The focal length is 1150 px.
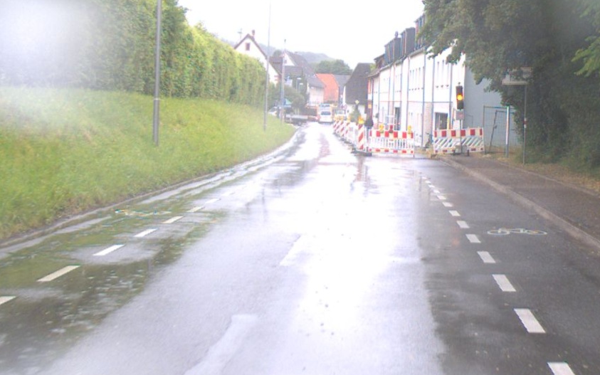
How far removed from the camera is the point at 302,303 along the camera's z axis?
31.0 feet

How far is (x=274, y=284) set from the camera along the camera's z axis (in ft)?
34.4

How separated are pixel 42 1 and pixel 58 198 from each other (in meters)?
12.8

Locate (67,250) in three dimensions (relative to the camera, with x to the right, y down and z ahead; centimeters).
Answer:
(-343, 88, 1781)

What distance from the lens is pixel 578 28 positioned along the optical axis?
27.8m

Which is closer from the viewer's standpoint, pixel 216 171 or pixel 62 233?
pixel 62 233

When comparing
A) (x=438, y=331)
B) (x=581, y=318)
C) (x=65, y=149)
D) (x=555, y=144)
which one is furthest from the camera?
(x=555, y=144)

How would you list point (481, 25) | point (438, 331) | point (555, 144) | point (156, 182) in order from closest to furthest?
point (438, 331), point (156, 182), point (481, 25), point (555, 144)

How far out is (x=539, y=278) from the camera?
1107 cm

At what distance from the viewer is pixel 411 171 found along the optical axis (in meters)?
48.7

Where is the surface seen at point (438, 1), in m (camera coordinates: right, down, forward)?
(4.50, -5.83, 37.28)

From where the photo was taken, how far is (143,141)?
1082 inches

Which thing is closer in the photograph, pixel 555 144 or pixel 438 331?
pixel 438 331

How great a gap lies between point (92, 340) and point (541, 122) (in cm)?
3124

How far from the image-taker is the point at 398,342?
7.86m

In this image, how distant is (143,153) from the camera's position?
25.9 m

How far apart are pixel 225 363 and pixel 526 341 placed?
6.82 ft

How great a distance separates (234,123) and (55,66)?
22.1m

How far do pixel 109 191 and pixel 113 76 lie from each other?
62.4 ft

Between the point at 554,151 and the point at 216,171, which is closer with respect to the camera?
the point at 216,171

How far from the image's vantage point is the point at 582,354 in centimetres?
740

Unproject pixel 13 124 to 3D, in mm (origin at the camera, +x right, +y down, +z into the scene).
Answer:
(-4839, -1041, 20355)

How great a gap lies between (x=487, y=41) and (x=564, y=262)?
20.6 meters
